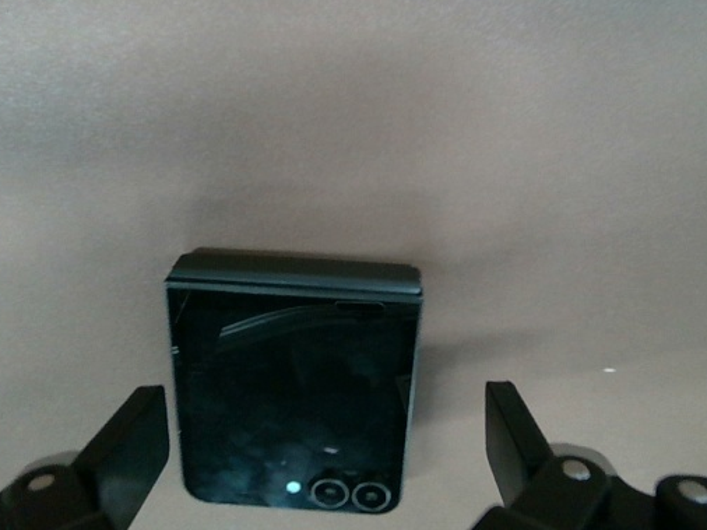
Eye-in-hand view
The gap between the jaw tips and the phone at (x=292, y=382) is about 13 millimeters.
